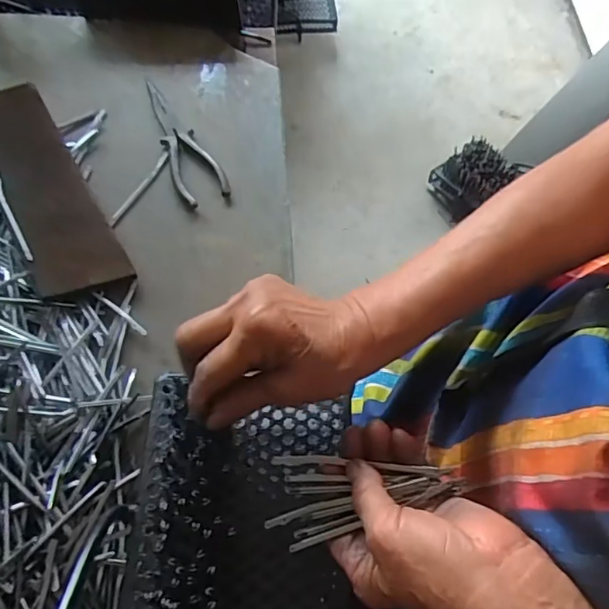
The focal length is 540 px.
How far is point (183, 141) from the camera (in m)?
0.578
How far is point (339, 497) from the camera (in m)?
0.328
